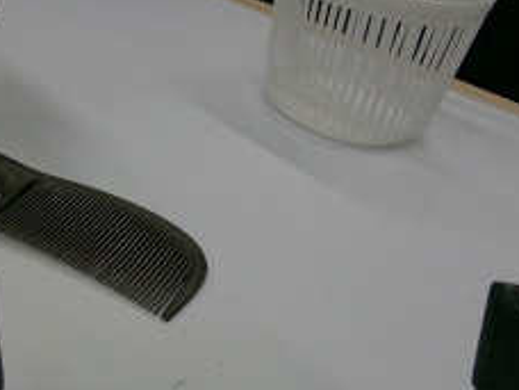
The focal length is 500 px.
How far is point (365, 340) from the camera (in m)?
0.208
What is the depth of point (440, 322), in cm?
22.1
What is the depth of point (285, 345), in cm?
20.3
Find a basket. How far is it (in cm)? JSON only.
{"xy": [367, 49], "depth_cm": 29.6}
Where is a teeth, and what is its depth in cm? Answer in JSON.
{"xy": [89, 231], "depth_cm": 23.7}
